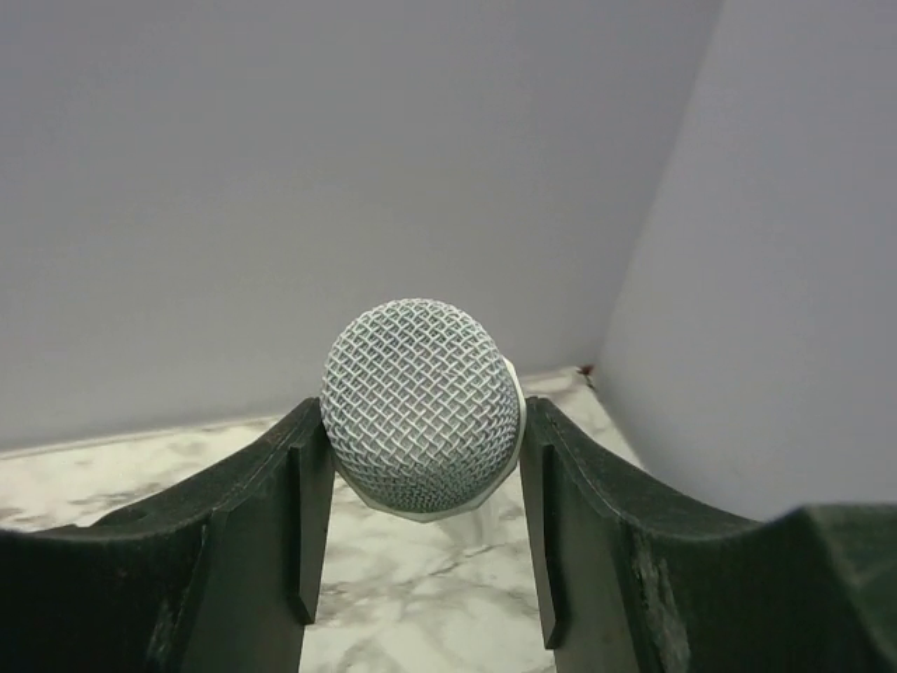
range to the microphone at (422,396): 120 mm
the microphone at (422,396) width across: 46 mm
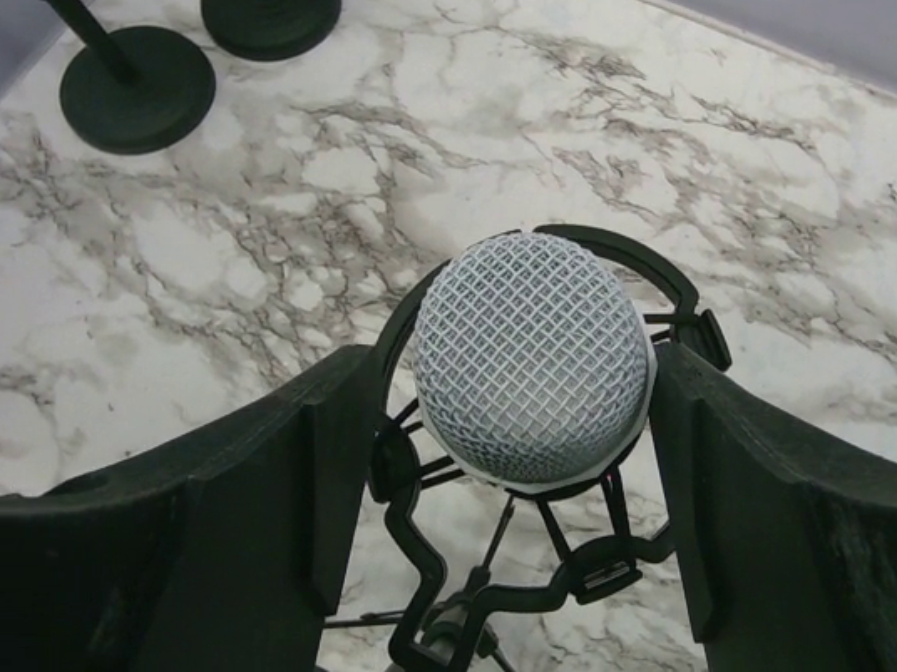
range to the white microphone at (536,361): 127 mm
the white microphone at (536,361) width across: 47 mm
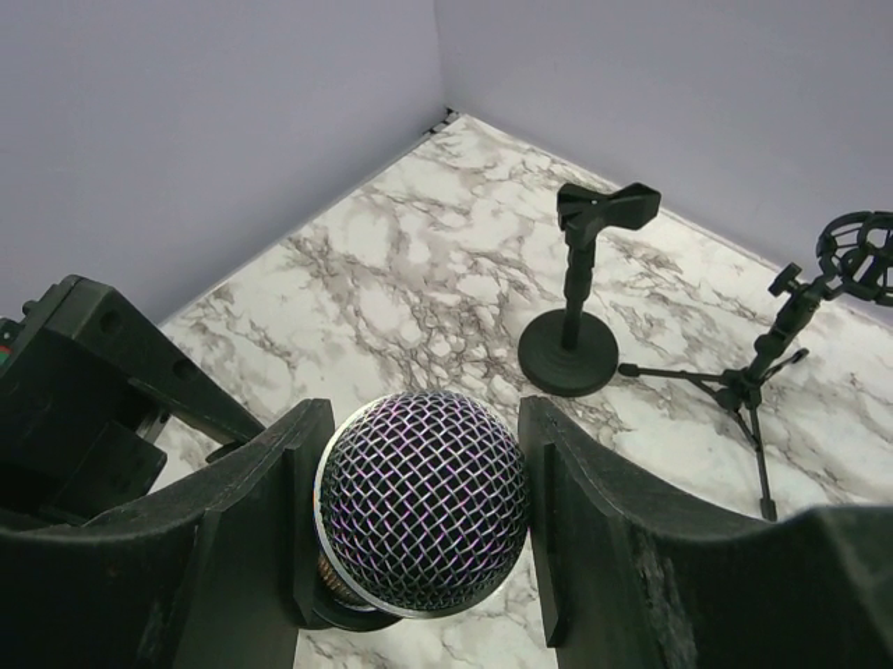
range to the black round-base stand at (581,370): 585 mm
